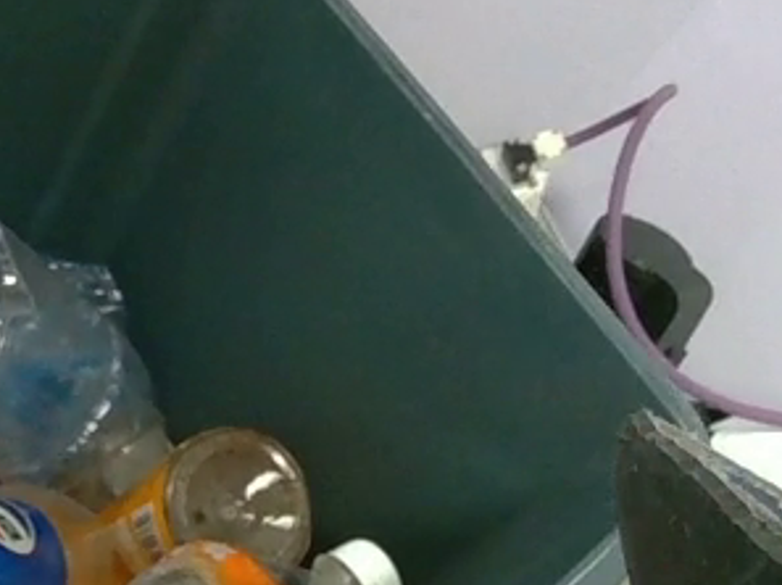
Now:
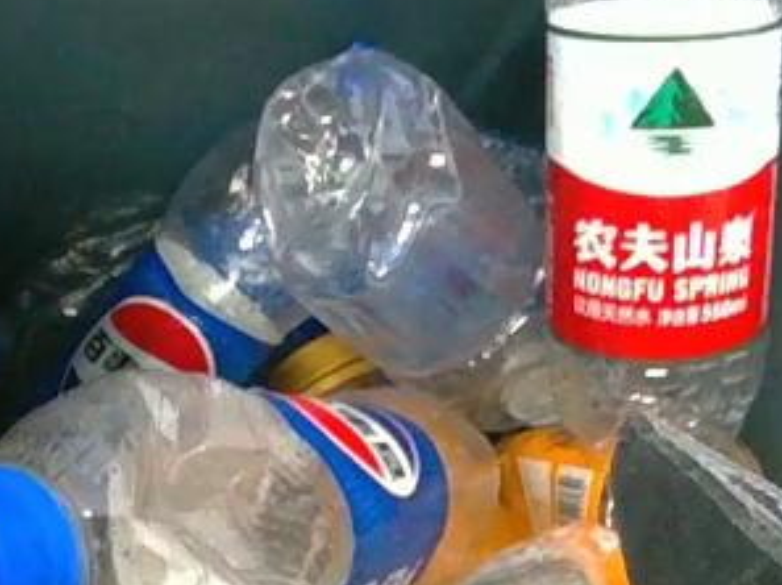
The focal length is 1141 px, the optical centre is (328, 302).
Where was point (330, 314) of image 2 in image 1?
out of view
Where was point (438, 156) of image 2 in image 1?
[9, 276]
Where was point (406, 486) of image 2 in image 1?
[26, 545]
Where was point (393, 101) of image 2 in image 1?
out of view
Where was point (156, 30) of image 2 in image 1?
out of view
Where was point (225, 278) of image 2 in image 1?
out of view
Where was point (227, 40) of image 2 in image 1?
out of view
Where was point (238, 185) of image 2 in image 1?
out of view
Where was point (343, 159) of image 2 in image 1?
out of view
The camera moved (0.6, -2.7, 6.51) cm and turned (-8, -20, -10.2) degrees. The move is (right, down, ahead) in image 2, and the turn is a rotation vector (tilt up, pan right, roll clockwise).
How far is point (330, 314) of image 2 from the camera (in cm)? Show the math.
Same point in image 1: out of view, so can't triangulate
Estimated depth ≈ 30.2 cm
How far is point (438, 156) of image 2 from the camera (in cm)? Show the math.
Same point in image 1: (9, 276)
Lens distortion: small
Corrected for the turn = (9, 276) rotated by (8, 20, 10.2) degrees = (436, 98)
Shift in y = 98 - 156 = -58 px
Pixels from centre = 98 - 302 = -204 px
Depth = (focal length × move down - pixels from centre × move ahead) / shift = (1141 × (-2.7) - (-204) × 6.51) / (-58) = (-3080.7 - (-1328.04)) / (-58) = -1752.66 / (-58) = 30.2 cm
